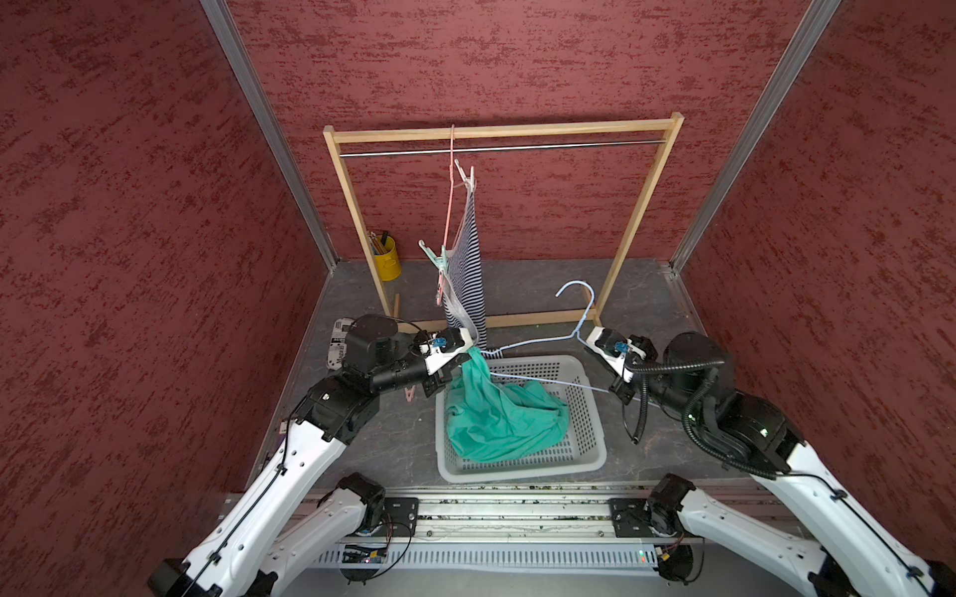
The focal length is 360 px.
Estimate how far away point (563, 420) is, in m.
0.860
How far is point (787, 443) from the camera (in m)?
0.428
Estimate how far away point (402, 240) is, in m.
1.189
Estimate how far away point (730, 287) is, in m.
1.004
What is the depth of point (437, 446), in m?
0.755
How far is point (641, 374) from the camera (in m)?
0.524
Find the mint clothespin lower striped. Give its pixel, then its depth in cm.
(441, 262), 60.7 cm
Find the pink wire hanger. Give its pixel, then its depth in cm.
(439, 298), 59.2 cm
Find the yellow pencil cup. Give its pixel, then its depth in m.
(389, 269), 1.123 m
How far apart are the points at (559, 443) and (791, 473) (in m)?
0.492
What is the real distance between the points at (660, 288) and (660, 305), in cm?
7.4
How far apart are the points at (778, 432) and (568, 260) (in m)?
0.856
